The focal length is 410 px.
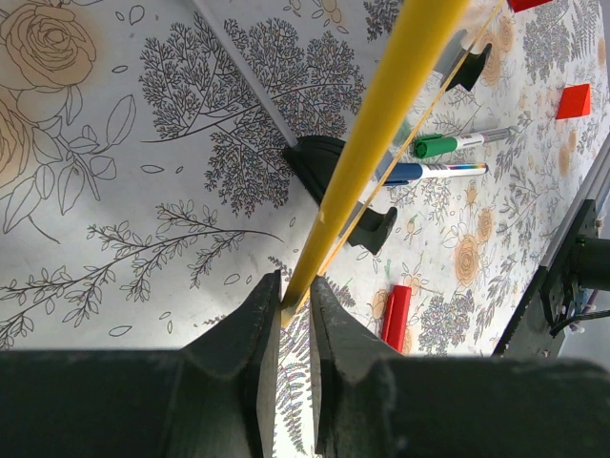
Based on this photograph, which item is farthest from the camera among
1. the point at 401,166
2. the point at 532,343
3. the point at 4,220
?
the point at 532,343

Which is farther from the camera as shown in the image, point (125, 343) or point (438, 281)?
point (438, 281)

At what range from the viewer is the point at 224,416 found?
5.0 cm

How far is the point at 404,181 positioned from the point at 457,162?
3.13 inches

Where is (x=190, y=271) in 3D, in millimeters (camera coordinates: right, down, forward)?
(-48, 18, 171)

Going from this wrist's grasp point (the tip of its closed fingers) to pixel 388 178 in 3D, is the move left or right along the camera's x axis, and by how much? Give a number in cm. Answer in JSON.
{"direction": "right", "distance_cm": 5.4}

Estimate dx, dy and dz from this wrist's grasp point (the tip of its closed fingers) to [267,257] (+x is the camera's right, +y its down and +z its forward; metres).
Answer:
(-0.014, -0.007, 0.049)

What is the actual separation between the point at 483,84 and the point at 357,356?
332mm

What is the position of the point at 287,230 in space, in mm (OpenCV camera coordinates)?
(-9, 1, 205)

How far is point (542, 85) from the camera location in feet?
1.422

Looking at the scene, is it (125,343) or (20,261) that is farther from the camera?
(125,343)

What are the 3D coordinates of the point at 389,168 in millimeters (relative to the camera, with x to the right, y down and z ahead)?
(50, -36, 246)

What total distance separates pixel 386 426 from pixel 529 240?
459 millimetres

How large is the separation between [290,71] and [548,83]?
1.224ft

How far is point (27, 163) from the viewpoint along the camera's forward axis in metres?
0.130

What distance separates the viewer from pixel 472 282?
1.132ft

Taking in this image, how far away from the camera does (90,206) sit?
0.143m

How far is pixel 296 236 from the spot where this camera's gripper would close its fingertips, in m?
0.063

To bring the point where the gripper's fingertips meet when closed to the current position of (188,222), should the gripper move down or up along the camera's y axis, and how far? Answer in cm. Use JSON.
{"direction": "up", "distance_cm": 2.3}

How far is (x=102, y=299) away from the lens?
14.7cm

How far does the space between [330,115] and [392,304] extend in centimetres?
12.4

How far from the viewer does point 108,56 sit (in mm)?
145

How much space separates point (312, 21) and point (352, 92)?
0.143 feet

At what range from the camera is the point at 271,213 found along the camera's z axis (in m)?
0.198

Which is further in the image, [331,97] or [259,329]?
[331,97]

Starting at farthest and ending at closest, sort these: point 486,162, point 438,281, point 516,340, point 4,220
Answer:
point 516,340 > point 486,162 > point 438,281 > point 4,220

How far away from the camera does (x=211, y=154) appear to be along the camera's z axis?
17.5 centimetres
